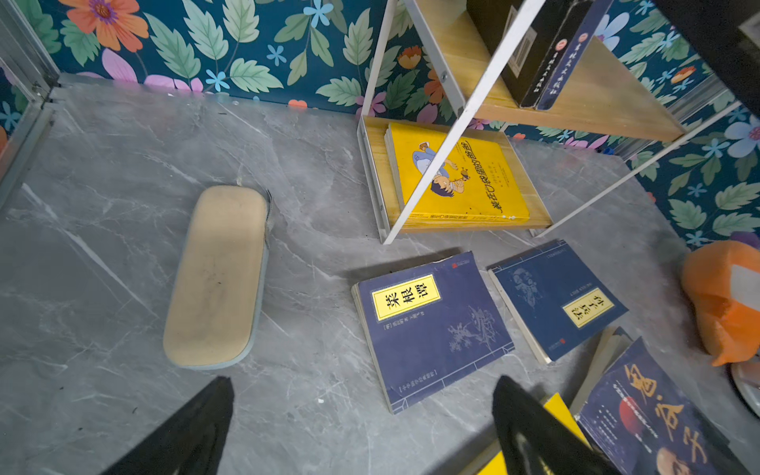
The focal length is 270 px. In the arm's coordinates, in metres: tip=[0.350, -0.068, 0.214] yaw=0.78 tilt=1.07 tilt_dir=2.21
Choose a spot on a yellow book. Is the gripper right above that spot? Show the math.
Yellow book: at (473, 192)
Going straight down, the gripper lands at: (309, 416)
Offset right in the picture ≈ 0.205 m
Offset up in the picture ≈ 0.261 m
Picture right, in the arm's axes = (cos(yaw), sin(yaw)) = (cos(0.78), sin(0.78)) = (0.711, 0.703)
Picture up, in the arm's axes = (-sin(yaw), cos(yaw)) = (-0.703, 0.711)
Move = offset right * picture right + offset up * picture up = 0.205 * (0.711, 0.703) + 0.261 * (-0.703, 0.711) = (-0.038, 0.330) m
New position = tip + move = (0.350, -0.068) + (-0.038, 0.330) = (0.312, 0.262) m
Distance to move = sqrt((-0.038)^2 + 0.330^2) = 0.332 m
Lined up (within 0.02 m)? 0.332 >= 0.02, so no
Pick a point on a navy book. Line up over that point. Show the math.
Navy book: at (436, 333)
Going straight down, the gripper lands at: (309, 416)
Offset right in the picture ≈ 0.139 m
Offset up in the picture ≈ 0.078 m
Picture right, in the arm's axes = (cos(yaw), sin(yaw)) = (cos(0.78), sin(0.78)) = (0.711, 0.703)
Picture up, in the arm's axes = (-sin(yaw), cos(yaw)) = (-0.703, 0.711)
Move = offset right * picture right + offset up * picture up = 0.139 * (0.711, 0.703) + 0.078 * (-0.703, 0.711) = (0.044, 0.153) m
New position = tip + move = (0.350, -0.068) + (0.044, 0.153) = (0.394, 0.085) m
Distance to move = sqrt(0.044^2 + 0.153^2) = 0.159 m
Lined up before the move (within 0.02 m)? 0.159 >= 0.02, so no
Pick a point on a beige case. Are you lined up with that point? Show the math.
Beige case: at (215, 309)
Going straight down, the gripper lands at: (309, 416)
Offset right in the picture ≈ -0.096 m
Offset up in the picture ≈ 0.074 m
Picture right, in the arm's axes = (cos(yaw), sin(yaw)) = (cos(0.78), sin(0.78)) = (0.711, 0.703)
Picture up, in the arm's axes = (-sin(yaw), cos(yaw)) = (-0.703, 0.711)
Move = offset right * picture right + offset up * picture up = -0.096 * (0.711, 0.703) + 0.074 * (-0.703, 0.711) = (-0.120, -0.015) m
New position = tip + move = (0.350, -0.068) + (-0.120, -0.015) = (0.230, -0.083) m
Distance to move = sqrt((-0.120)^2 + (-0.015)^2) = 0.121 m
Lined up (within 0.02 m)? 0.121 >= 0.02, so no
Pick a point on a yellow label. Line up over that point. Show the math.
Yellow label: at (413, 294)
Going straight down, the gripper lands at: (309, 416)
Offset right in the picture ≈ 0.109 m
Offset up in the picture ≈ 0.117 m
Picture right, in the arm's axes = (cos(yaw), sin(yaw)) = (cos(0.78), sin(0.78)) = (0.711, 0.703)
Picture up, in the arm's axes = (-sin(yaw), cos(yaw)) = (-0.703, 0.711)
Move = offset right * picture right + offset up * picture up = 0.109 * (0.711, 0.703) + 0.117 * (-0.703, 0.711) = (-0.005, 0.160) m
New position = tip + move = (0.350, -0.068) + (-0.005, 0.160) = (0.345, 0.092) m
Distance to move = sqrt((-0.005)^2 + 0.160^2) = 0.160 m
Lined up before the move (within 0.02 m)? 0.160 >= 0.02, so no
